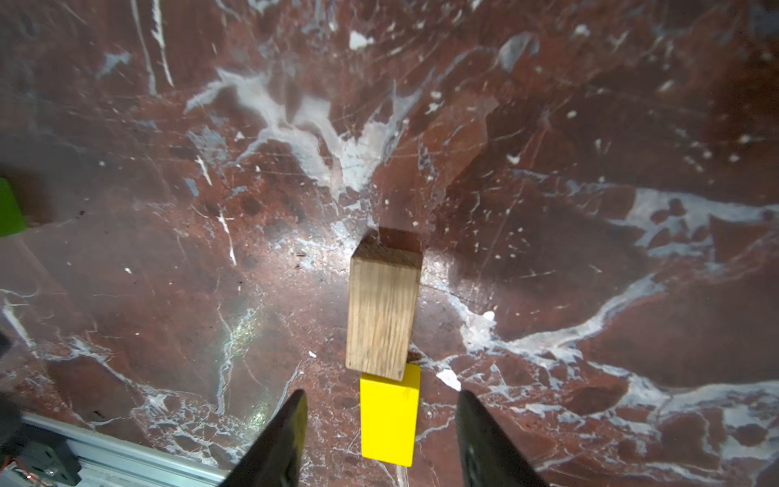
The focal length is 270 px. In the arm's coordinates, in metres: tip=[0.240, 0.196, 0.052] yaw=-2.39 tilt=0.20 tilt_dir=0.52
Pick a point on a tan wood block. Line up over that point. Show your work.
Tan wood block: pixel (384, 311)
Spot straight below the gripper: (396, 334)
Gap right in the image ≈ -0.005 m
Gap up in the image ≈ 0.010 m
Image right, in the arm's axes = (cos(yaw), sin(yaw)) = (cos(-2.39), sin(-2.39)) = (-0.731, -0.683)
Image up, in the arm's axes = (-sin(yaw), cos(yaw)) = (0.683, -0.731)
Move = gap right × image right + gap up × image up = -0.005 × (-0.731, -0.683) + 0.010 × (0.683, -0.731) = (0.010, -0.004) m
Target = tip + move = (0.240, 0.196) + (0.010, -0.004) = (0.250, 0.192) m
Distance to move = √(0.010² + (-0.004)²) = 0.011 m
Lined up already (within 0.02 m)? 0.011 < 0.02, so yes
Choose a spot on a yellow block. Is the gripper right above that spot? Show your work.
Yellow block: pixel (389, 417)
Spot straight below the gripper: (396, 334)
Gap right in the image ≈ -0.002 m
Gap up in the image ≈ -0.053 m
Image right, in the arm's axes = (cos(yaw), sin(yaw)) = (cos(-2.39), sin(-2.39)) = (-0.731, -0.683)
Image up, in the arm's axes = (-sin(yaw), cos(yaw)) = (0.683, -0.731)
Move = gap right × image right + gap up × image up = -0.002 × (-0.731, -0.683) + (-0.053) × (0.683, -0.731) = (-0.035, 0.040) m
Target = tip + move = (0.240, 0.196) + (-0.035, 0.040) = (0.205, 0.236) m
Distance to move = √((-0.035)² + 0.040²) = 0.053 m
Lined up (within 0.02 m)? 0.053 ≥ 0.02, so no
